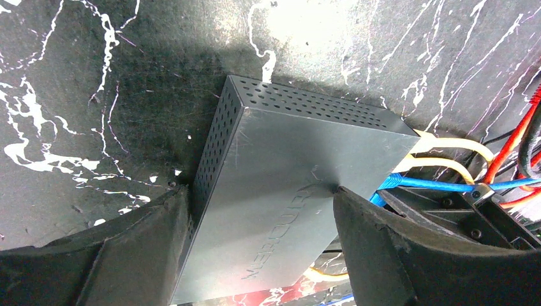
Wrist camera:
From this vantage point, how far off is the spot at (25,162)? Answer: 11.0 centimetres or so.
Of the spot at (99,266) and the spot at (311,94), which sits deeper in the scene? Answer: The farther one is the spot at (311,94).
farther from camera: the spot at (321,166) than the spot at (515,143)? (Y/N) Answer: N
Which is at less depth: the spot at (109,206) or the spot at (250,53)? Answer: Closer: the spot at (250,53)
Based on this photo, what's the distance between the spot at (99,266) and the spot at (321,166)? Answer: They're about 9.4 centimetres apart.
